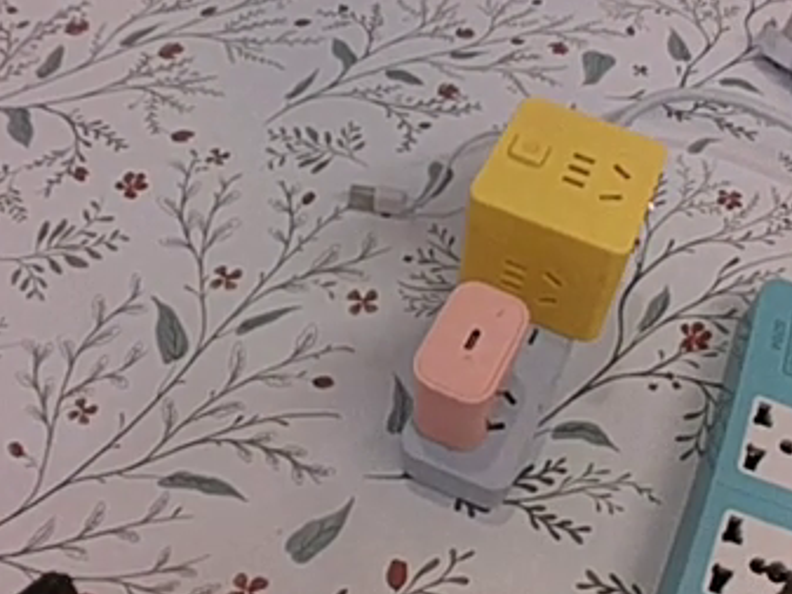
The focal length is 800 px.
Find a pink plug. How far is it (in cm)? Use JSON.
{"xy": [471, 346], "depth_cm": 25.4}
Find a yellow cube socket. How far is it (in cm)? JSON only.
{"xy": [560, 198], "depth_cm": 27.2}
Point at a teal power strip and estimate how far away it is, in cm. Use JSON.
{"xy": [757, 505], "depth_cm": 25.8}
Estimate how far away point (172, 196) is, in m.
0.380
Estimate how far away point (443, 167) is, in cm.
39.6
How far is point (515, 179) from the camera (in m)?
0.276
